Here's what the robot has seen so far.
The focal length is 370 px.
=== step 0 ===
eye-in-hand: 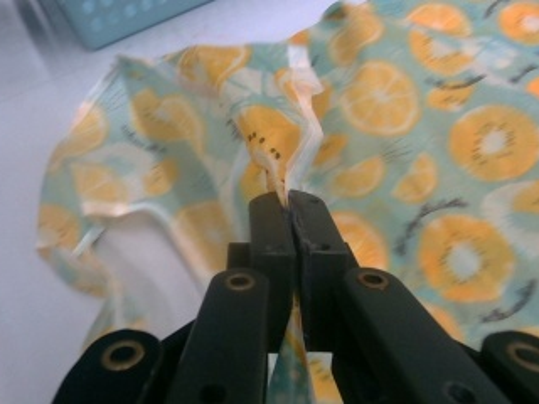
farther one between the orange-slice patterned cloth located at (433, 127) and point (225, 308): The orange-slice patterned cloth located at (433, 127)
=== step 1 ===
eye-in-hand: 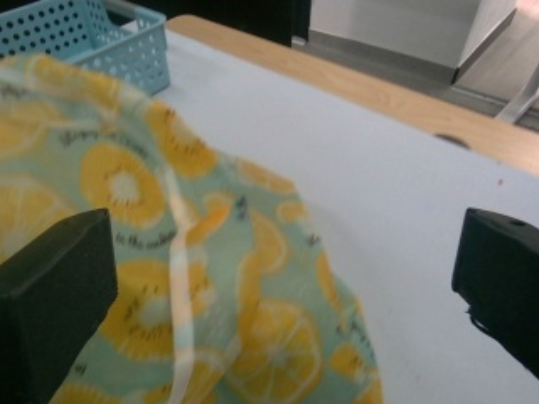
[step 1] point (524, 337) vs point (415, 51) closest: Point (524, 337)
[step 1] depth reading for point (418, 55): 166.7 cm
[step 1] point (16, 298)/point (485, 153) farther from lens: Point (485, 153)
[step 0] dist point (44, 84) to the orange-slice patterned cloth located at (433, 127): 29.4 cm
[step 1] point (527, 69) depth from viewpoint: 172.3 cm
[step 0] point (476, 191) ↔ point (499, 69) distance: 11.3 cm
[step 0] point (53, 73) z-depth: 29.4 cm
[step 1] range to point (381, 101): 47.3 cm
